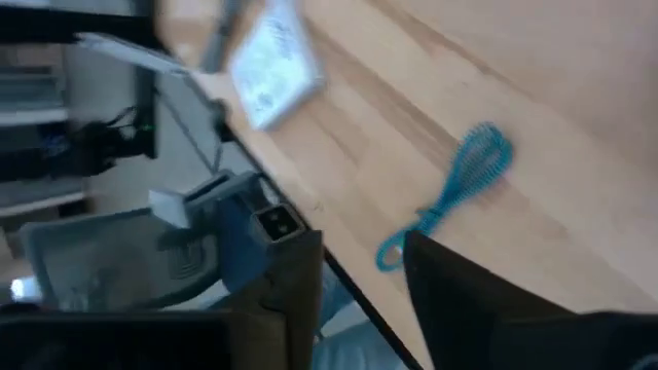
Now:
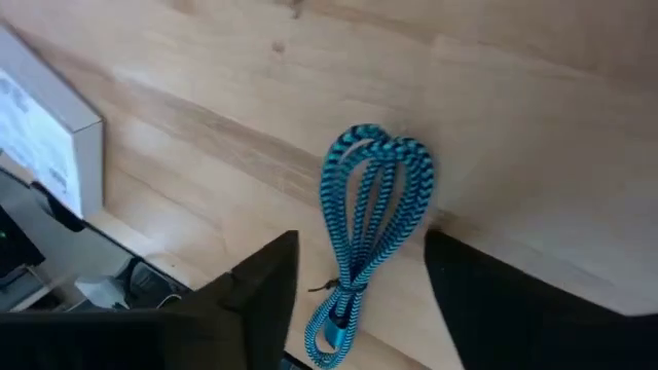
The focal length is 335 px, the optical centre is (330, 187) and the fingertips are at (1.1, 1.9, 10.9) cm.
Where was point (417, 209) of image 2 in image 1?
[492, 175]
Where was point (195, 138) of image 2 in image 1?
[383, 107]
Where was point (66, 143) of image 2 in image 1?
[297, 82]
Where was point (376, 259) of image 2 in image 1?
[456, 200]
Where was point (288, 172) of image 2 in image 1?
[431, 141]
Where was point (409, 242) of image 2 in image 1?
[479, 193]
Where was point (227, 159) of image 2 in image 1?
[396, 125]
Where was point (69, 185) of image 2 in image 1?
[271, 106]
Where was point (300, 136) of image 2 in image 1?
[450, 124]
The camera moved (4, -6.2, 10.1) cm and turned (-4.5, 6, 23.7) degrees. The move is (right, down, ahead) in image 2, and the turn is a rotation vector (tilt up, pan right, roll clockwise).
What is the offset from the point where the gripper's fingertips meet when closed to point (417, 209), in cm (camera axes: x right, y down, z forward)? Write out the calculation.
Match in image 1: (492, 175)
Lens distortion: small
With the camera's turn undone = (492, 175) rotated by (4.5, -6, -23.7) degrees = (430, 95)
Disparity in y = 95 - 209 = -114 px
Pixels from centre = 95 - 187 = -92 px
Depth = (focal length · move down - pixels from centre · move ahead) / disparity = (335 · (-6.2) - (-92) · 10.1) / (-114) = (-2077 - (-929.2)) / (-114) = -1147.8 / (-114) = 10.1 cm
Right of the camera = (x - centre x) · depth / focal length = (417 - 330) · 10.1 / 335 = 2.6 cm
Down from the camera = (y - centre y) · depth / focal length = (209 - 187) · 10.1 / 335 = 0.7 cm
Offset = (right, down, depth) - fingertips = (2.6, 0.7, 10.1) - (1.1, 1.9, 10.9) = (1.5, -1.2, -0.8) cm
Between the fingers? maybe
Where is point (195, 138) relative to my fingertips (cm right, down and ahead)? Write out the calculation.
Match in image 1: (383, 107)
Lens distortion: small
With the camera's turn undone = (383, 107) rotated by (4.5, -6, -23.7) degrees = (307, 72)
Disparity in x = 307 - 195 = 112 px
Pixels from centre = 307 - 330 = -23 px
Depth = (focal length · move right - pixels from centre · move ahead) / disparity = (335 · 4 - (-23) · 10.1) / 112 = (1340 - (-232.3)) / 112 = 1572.3 / 112 = 14.0 cm
Right of the camera = (x - centre x) · depth / focal length = (195 - 330) · 14.0 / 335 = -5.6 cm
Down from the camera = (y - centre y) · depth / focal length = (138 - 187) · 14.0 / 335 = -2.0 cm
Offset = (right, down, depth) - fingertips = (-5.6, -2.0, 14.0) - (1.1, 1.9, 10.9) = (-6.7, -3.9, 3.1) cm
Between the fingers? no
